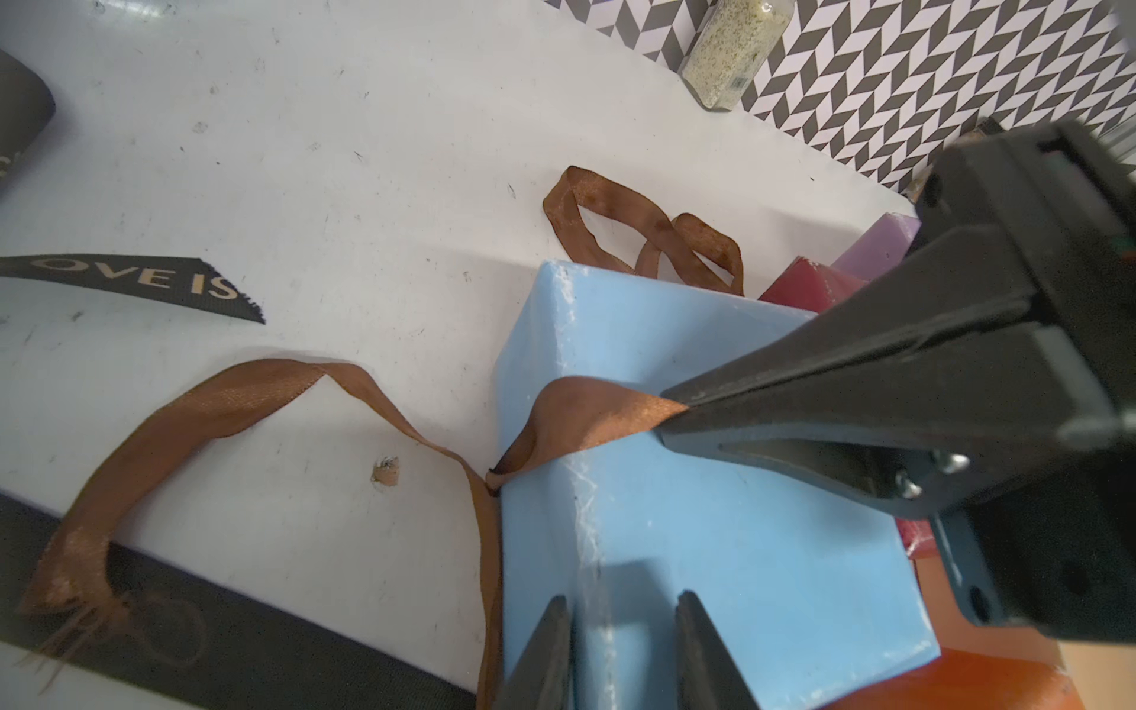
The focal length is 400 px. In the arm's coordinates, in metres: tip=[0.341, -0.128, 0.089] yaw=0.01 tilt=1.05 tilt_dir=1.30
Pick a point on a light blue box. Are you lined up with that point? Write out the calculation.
Light blue box: at (629, 523)
Where the gripper would land if lowered vertically: (590, 595)
Error right in the picture: about 0.010 m
Error up in the picture: about 0.016 m
Picture right, in the arm's axes = (cos(yaw), sin(yaw)) = (cos(0.01), sin(0.01)) = (1.000, 0.010)
Picture up, in the arm's axes = (-sin(yaw), cos(yaw)) = (-0.010, 1.000)
Move = error right * picture right + error up * picture up = 0.010 * (1.000, 0.010) + 0.016 * (-0.010, 1.000) = (0.010, 0.016) m
Target = tip + move = (0.341, -0.128) + (0.010, 0.016) = (0.351, -0.112) m
Length of the move = sqrt(0.010^2 + 0.016^2) = 0.019 m
Lined up (within 0.02 m)? 0.019 < 0.02, so yes
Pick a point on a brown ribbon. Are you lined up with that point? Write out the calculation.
Brown ribbon: at (586, 412)
Where the gripper would land if lowered vertically: (590, 595)
Error right in the picture: about -0.004 m
Error up in the picture: about 0.042 m
Picture right, in the arm's axes = (cos(yaw), sin(yaw)) = (cos(0.01), sin(0.01)) = (1.000, 0.010)
Picture up, in the arm's axes = (-sin(yaw), cos(yaw)) = (-0.010, 1.000)
Move = error right * picture right + error up * picture up = -0.004 * (1.000, 0.010) + 0.042 * (-0.010, 1.000) = (-0.004, 0.042) m
Target = tip + move = (0.341, -0.128) + (-0.004, 0.042) = (0.337, -0.086) m
Length of the move = sqrt((-0.004)^2 + 0.042^2) = 0.042 m
Lined up (within 0.02 m)? 0.042 >= 0.02, so no
